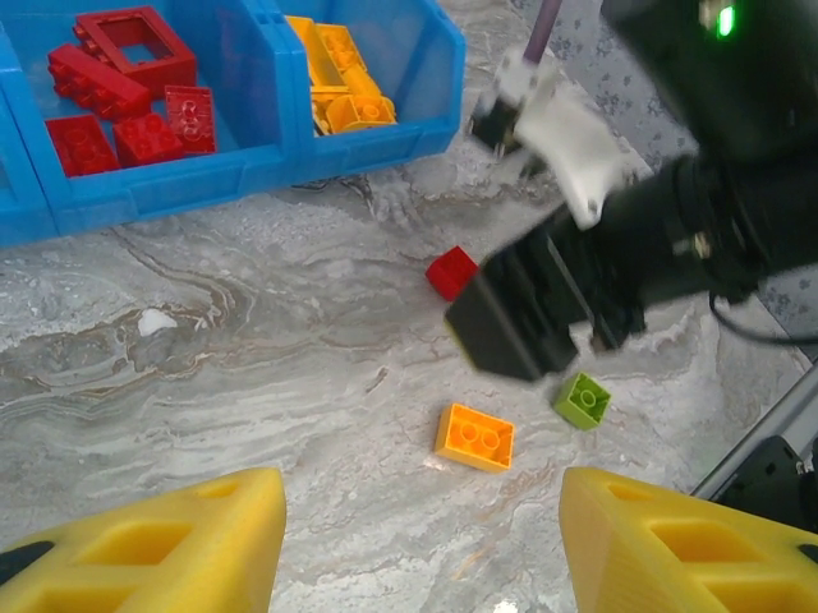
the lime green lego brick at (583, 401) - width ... 3.7 centimeters
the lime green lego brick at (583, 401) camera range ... 37.9 centimeters
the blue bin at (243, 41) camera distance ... 33.6 centimeters
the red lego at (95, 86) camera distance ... 34.6 centimeters
